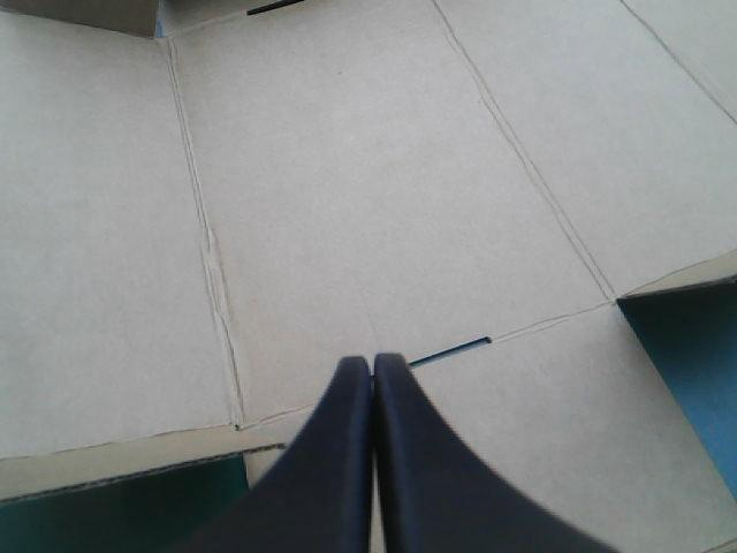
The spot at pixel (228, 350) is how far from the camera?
11.1 inches
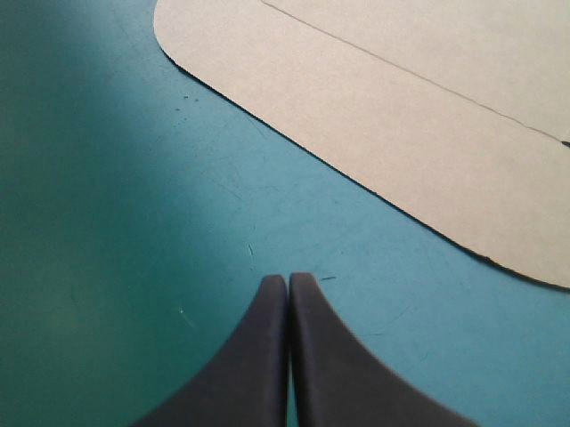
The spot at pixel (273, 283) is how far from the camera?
4.3 inches
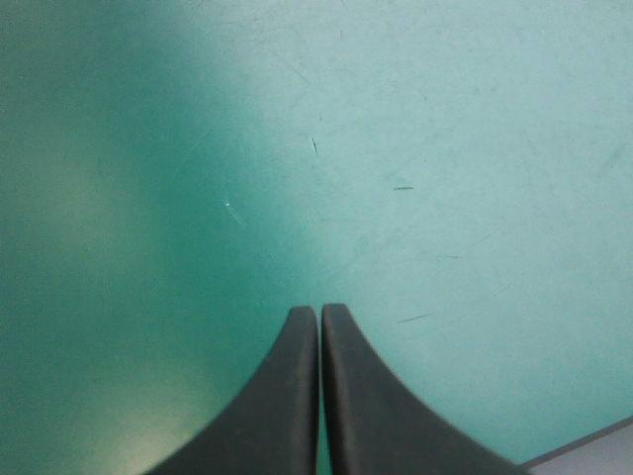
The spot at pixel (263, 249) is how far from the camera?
9.6 inches
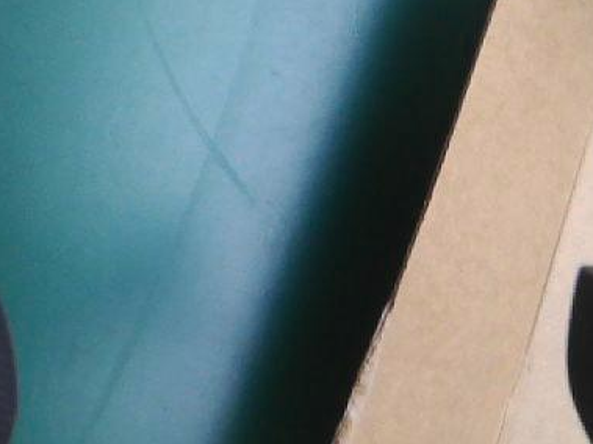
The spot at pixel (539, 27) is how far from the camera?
10.6 inches
